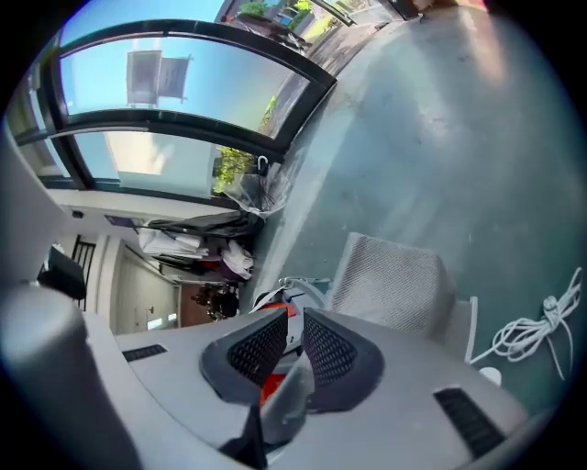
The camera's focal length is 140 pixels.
nearer to lens (the point at (225, 186) / the point at (286, 187)): the point at (286, 187)
nearer to lens (the point at (241, 162) / the point at (172, 314)): the point at (241, 162)
nearer to lens (the point at (203, 259) / the point at (189, 244)): the point at (189, 244)
the point at (179, 180) camera distance: 1.20 meters
the point at (172, 314) / the point at (203, 259) distance: 4.20 meters
